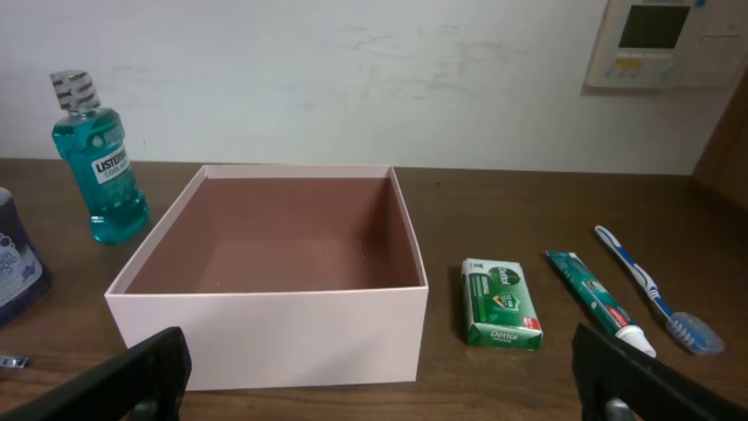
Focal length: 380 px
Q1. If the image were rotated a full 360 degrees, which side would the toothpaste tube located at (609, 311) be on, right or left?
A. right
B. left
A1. A

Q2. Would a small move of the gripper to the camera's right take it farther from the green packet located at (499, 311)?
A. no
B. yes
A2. A

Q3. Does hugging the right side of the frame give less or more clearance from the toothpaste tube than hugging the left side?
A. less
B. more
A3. A

